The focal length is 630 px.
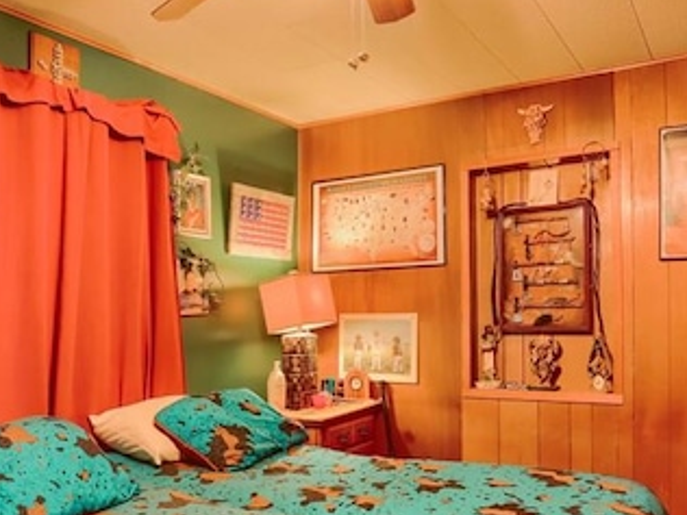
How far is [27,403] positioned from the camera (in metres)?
2.30

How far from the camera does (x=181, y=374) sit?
299 cm

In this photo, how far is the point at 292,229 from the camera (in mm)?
4147

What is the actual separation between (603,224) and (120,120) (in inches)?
96.8

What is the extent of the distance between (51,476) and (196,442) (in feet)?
2.33

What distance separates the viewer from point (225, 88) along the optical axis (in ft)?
11.5

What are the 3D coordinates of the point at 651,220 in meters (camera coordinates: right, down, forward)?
(1.48, -0.17, 3.37)

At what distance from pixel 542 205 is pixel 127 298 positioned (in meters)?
2.24

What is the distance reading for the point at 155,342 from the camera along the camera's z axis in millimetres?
2899

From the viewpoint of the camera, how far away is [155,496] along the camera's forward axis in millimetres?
1985

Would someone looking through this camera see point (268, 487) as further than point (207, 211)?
No

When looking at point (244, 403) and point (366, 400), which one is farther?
point (366, 400)

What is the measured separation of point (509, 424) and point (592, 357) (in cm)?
55

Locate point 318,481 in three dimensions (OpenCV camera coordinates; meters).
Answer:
(-0.10, 0.81, 2.23)

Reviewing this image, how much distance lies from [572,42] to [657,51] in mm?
450

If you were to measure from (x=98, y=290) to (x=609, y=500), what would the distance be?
6.73 feet

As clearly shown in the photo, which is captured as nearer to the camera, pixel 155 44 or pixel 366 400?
pixel 155 44

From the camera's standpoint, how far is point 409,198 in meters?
3.93

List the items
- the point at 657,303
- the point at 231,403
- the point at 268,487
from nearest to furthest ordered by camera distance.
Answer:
1. the point at 268,487
2. the point at 231,403
3. the point at 657,303

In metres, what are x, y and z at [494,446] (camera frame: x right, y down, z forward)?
(0.81, 1.05, 3.55)

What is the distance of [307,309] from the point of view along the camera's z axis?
11.6 feet

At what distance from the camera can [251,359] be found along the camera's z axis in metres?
3.67

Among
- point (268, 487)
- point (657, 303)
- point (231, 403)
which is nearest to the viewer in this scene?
point (268, 487)
